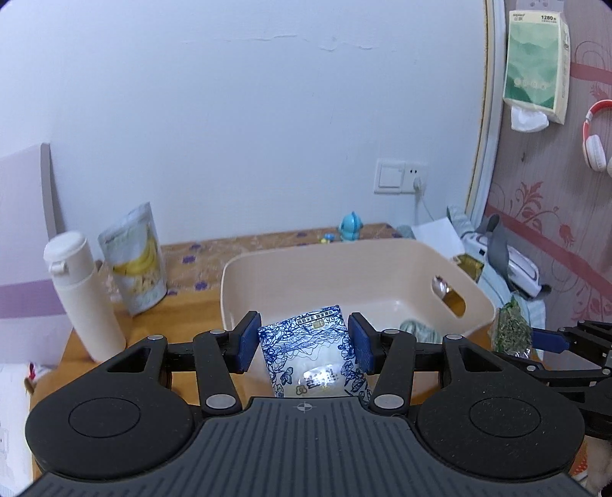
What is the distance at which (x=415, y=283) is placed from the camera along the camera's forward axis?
0.415 metres

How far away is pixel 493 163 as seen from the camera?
2.357 feet

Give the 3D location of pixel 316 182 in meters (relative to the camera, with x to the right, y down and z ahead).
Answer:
(0.027, -0.156, 0.646)

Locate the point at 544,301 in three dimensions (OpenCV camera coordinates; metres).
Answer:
(0.613, 0.132, 0.529)

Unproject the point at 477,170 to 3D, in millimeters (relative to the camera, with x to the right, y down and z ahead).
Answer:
(555, -256, 768)

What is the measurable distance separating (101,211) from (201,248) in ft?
0.821

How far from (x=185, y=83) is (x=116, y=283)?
39.1cm

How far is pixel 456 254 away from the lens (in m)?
0.467

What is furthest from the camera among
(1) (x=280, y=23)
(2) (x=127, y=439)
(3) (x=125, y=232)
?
(1) (x=280, y=23)

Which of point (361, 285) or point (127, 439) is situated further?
point (361, 285)

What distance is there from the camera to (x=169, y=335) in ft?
1.201

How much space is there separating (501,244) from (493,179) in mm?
276

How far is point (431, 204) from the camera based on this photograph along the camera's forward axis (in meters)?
0.788

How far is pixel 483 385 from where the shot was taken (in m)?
0.059

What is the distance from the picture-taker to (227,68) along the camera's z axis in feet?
1.521

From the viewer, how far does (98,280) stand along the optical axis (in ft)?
0.905

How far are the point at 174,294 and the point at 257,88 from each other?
16.78 inches

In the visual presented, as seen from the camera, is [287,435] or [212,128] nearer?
[287,435]

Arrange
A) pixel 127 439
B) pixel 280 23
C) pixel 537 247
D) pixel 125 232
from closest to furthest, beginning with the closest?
pixel 127 439, pixel 125 232, pixel 280 23, pixel 537 247

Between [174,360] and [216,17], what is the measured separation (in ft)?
1.966

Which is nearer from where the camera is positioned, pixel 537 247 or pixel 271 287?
pixel 271 287

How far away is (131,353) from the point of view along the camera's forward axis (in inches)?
3.13

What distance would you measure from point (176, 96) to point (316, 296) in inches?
18.02
